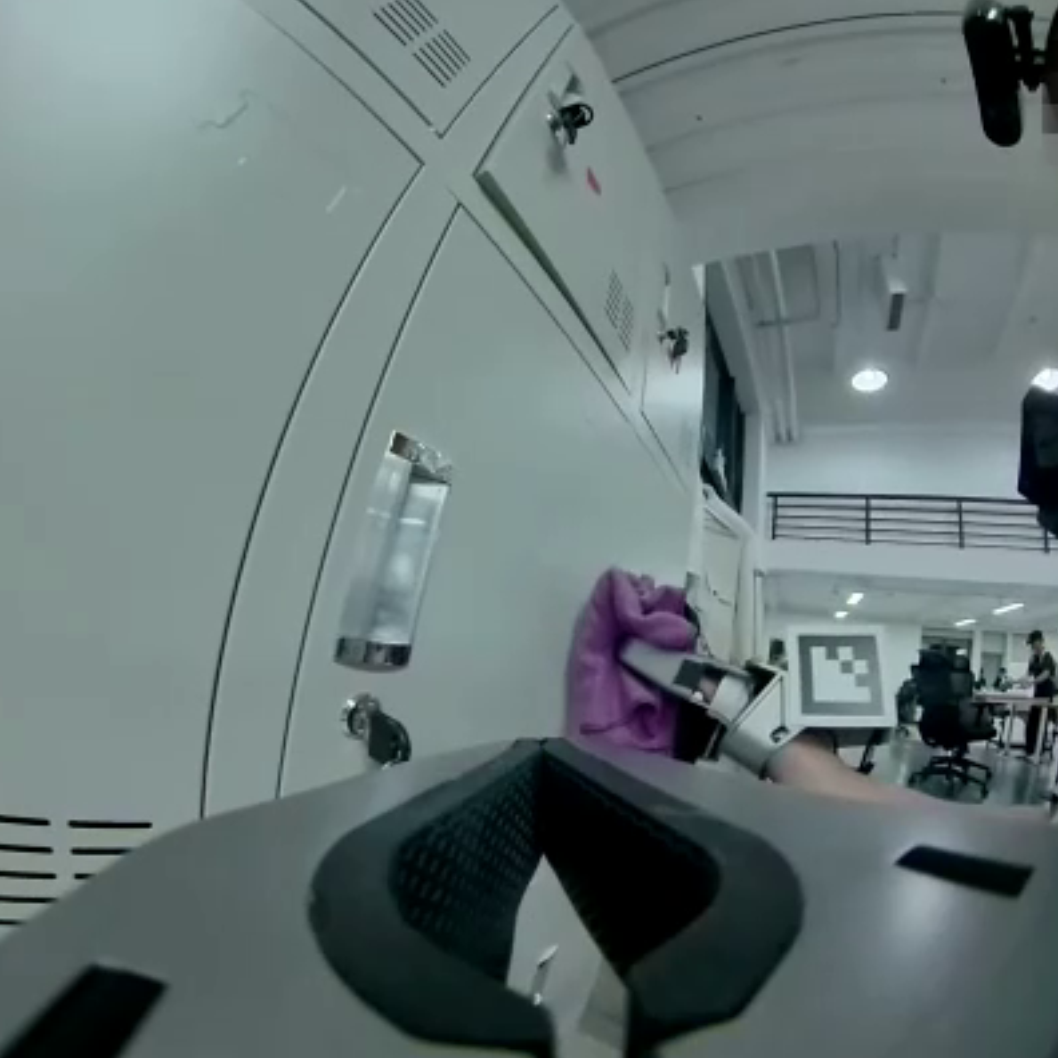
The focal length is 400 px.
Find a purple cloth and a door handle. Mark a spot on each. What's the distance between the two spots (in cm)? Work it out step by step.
Purple cloth: at (599, 679), depth: about 29.6 cm
Door handle: at (380, 557), depth: about 17.6 cm
Offset across the image: about 15.3 cm
Depth offset = 29.6 - 17.6 = 12.0 cm
Total distance = sqrt(offset across the image^2 + depth offset^2) = sqrt(15.3^2 + 12.0^2) = 19.4 cm
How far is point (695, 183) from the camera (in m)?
1.252
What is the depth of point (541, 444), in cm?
27.9
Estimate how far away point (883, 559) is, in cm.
475.2
